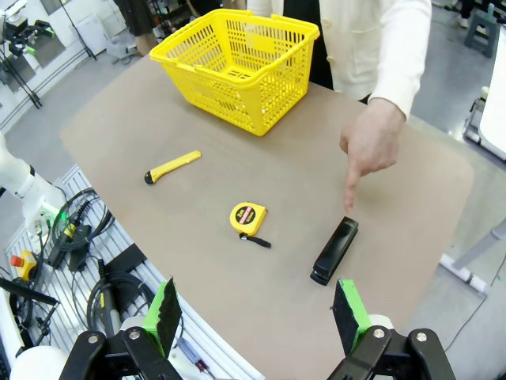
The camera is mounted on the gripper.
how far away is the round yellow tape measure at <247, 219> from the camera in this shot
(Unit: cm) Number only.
52.6

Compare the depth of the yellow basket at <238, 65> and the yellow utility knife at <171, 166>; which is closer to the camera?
yellow utility knife

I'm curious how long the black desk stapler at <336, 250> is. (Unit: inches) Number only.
4.7

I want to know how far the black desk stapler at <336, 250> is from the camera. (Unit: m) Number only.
0.442

